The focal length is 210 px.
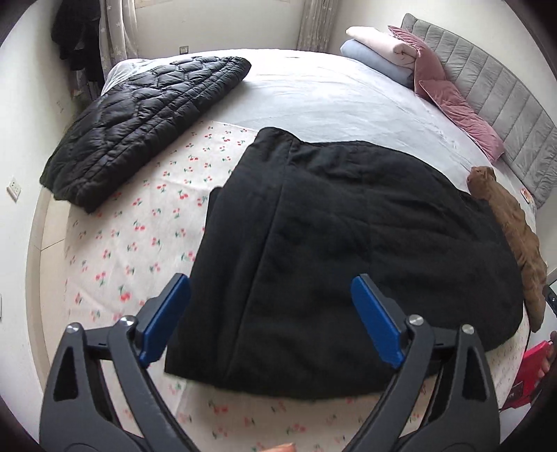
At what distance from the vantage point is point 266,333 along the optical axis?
14.6 cm

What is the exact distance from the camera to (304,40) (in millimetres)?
1594

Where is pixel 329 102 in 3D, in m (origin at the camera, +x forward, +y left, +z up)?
(0.519, -0.161, 0.331)

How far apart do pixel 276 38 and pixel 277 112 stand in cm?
195.8

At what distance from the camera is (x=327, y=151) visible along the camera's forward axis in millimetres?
303

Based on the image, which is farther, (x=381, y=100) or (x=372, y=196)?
(x=381, y=100)

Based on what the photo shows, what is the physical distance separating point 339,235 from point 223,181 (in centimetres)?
16.8

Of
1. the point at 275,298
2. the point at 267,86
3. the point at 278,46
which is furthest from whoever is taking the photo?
the point at 278,46

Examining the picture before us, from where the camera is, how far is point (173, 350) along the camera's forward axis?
124 mm

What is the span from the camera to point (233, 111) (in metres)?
0.412

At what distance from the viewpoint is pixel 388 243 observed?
213 mm

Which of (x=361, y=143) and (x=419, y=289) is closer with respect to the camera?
(x=419, y=289)

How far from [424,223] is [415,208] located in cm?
2.4

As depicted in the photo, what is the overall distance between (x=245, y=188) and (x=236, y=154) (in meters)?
0.121

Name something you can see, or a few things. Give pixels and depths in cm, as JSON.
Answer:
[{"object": "black quilted jacket", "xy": [139, 118], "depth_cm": 27.1}, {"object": "black padded coat", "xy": [348, 250], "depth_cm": 20.4}, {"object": "white cherry-print sheet", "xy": [139, 223], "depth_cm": 22.2}, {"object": "bed", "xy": [313, 94], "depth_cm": 53.6}]

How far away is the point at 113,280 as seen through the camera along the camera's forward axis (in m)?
0.176

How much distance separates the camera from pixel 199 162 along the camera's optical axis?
0.301 metres

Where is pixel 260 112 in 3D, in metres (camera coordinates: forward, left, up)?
(0.423, 0.026, 0.234)
